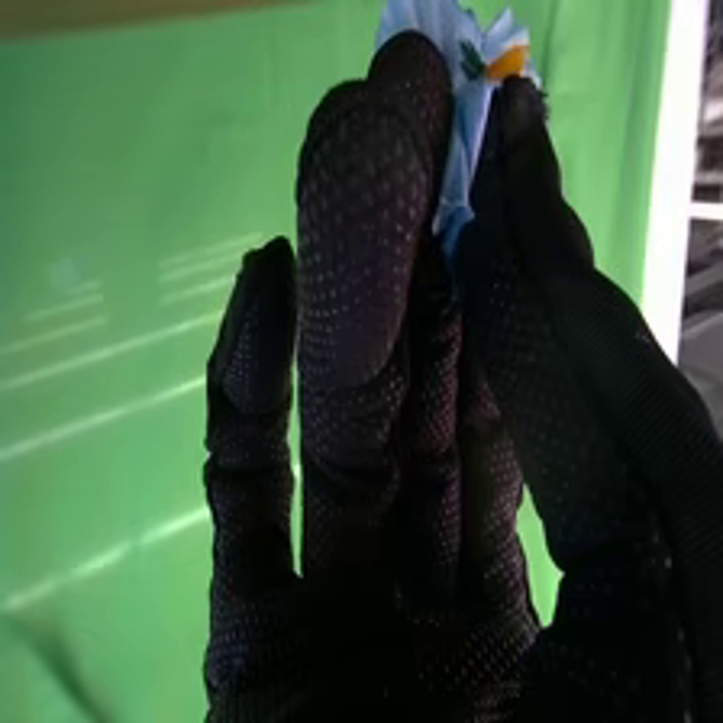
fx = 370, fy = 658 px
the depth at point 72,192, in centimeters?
31.9

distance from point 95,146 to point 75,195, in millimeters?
30

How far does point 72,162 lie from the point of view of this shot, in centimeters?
31.5

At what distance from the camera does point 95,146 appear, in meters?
0.319

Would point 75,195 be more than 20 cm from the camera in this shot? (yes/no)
Yes

